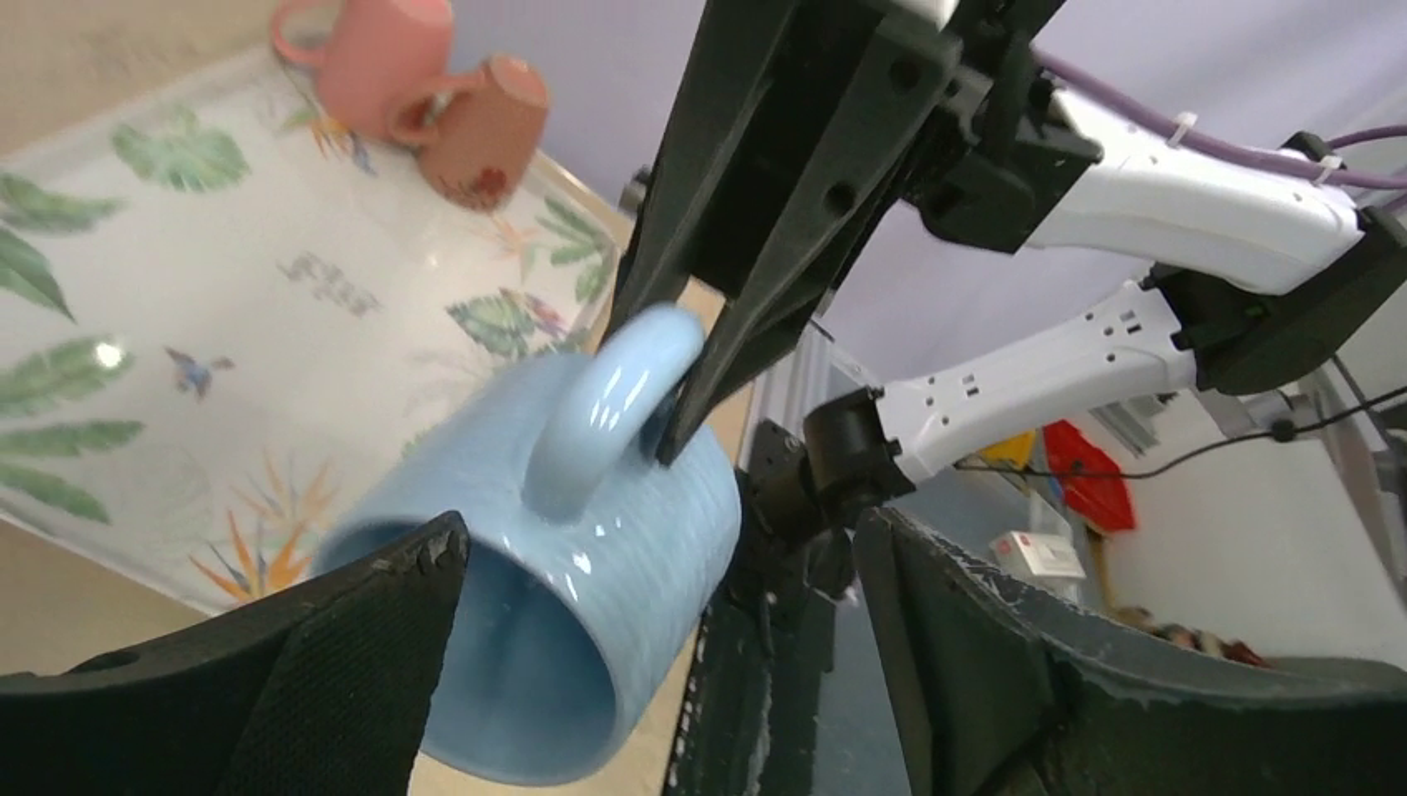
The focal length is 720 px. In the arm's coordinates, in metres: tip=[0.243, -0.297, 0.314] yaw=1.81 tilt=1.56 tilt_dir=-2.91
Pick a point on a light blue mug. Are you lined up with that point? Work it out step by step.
Light blue mug: at (603, 529)
Going straight down, the gripper lands at: (624, 568)
Offset right in the image ~ -0.007 m
Offset up in the image ~ 0.007 m
Image right, in the arm's axes = (cos(yaw), sin(yaw)) = (cos(1.81), sin(1.81)) = (-0.237, 0.972)
Image up, in the arm's axes = (-sin(yaw), cos(yaw)) = (-0.972, -0.237)
Move = offset right * image right + offset up * image up = -0.007 * (-0.237, 0.972) + 0.007 * (-0.972, -0.237) = (-0.005, -0.008) m
Goal = tip + move = (0.243, -0.297) + (-0.005, -0.008) = (0.238, -0.305) m
Distance to move = sqrt((-0.005)**2 + (-0.008)**2) = 0.009 m
Lined up (within 0.02 m)? 0.009 < 0.02, so yes
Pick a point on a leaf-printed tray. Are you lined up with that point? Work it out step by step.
Leaf-printed tray: at (266, 307)
Going straight down, the gripper lands at: (624, 568)
Offset right in the image ~ -0.129 m
Offset up in the image ~ 0.248 m
Image right, in the arm's axes = (cos(yaw), sin(yaw)) = (cos(1.81), sin(1.81)) = (-0.237, 0.972)
Image up, in the arm's axes = (-sin(yaw), cos(yaw)) = (-0.972, -0.237)
Move = offset right * image right + offset up * image up = -0.129 * (-0.237, 0.972) + 0.248 * (-0.972, -0.237) = (-0.210, -0.184) m
Goal = tip + move = (0.243, -0.297) + (-0.210, -0.184) = (0.033, -0.481) m
Distance to move = sqrt((-0.210)**2 + (-0.184)**2) = 0.279 m
Lined up (within 0.02 m)? 0.279 >= 0.02, so no
